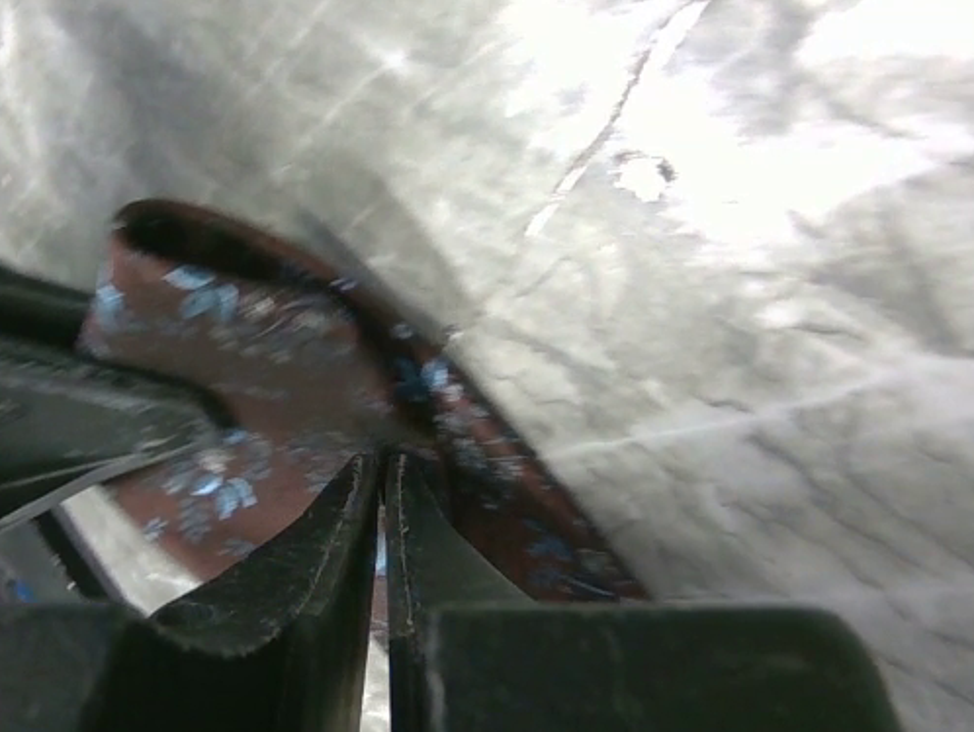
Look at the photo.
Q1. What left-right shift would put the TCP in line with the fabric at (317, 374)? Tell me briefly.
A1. About 11 millimetres left, I think.

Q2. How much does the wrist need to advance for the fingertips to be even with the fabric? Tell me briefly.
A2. Looks like 10 millimetres.

